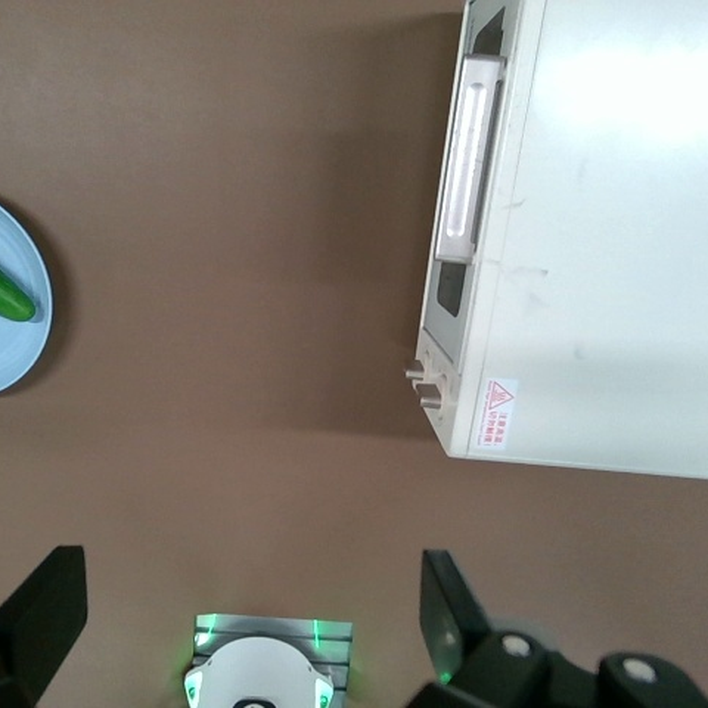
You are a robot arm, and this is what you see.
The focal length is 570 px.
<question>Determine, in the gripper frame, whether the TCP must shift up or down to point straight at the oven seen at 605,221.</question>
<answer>Up</answer>
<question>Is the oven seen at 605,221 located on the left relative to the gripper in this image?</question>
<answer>No</answer>
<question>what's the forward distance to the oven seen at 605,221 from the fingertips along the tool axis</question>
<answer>About 23.3 centimeters</answer>
